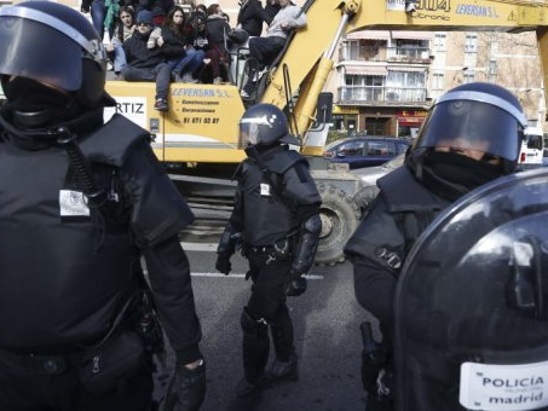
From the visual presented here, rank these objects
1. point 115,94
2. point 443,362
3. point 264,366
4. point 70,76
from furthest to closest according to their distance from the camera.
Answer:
point 115,94 → point 264,366 → point 70,76 → point 443,362

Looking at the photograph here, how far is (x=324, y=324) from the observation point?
170 inches

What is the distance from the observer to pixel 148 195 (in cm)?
162

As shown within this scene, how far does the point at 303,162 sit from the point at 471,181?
180cm

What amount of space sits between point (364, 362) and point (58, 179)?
120cm

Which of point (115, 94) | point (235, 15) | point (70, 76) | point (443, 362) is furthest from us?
point (235, 15)

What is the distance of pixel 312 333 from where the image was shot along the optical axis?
4.14m

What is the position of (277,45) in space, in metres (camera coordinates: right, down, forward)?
(0.05, -2.07, 6.54)

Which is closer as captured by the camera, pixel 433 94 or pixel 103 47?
pixel 103 47

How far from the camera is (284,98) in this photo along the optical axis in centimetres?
647

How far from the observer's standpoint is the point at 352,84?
1592 inches

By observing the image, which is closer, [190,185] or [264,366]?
[264,366]

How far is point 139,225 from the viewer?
1.61 metres

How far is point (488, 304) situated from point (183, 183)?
5.73 metres

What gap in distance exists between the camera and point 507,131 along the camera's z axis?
1.64 metres

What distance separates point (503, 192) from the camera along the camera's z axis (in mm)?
1014

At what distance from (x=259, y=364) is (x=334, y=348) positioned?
0.89 m

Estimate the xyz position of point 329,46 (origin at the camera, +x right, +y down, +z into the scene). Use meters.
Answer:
(0.72, -2.06, 6.59)

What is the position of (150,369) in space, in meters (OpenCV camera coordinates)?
(-0.43, 0.58, 1.78)

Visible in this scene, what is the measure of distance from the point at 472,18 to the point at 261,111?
503 cm

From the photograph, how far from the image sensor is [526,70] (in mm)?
44404

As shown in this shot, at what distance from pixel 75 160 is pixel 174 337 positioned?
67 centimetres

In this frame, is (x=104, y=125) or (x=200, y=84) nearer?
(x=104, y=125)
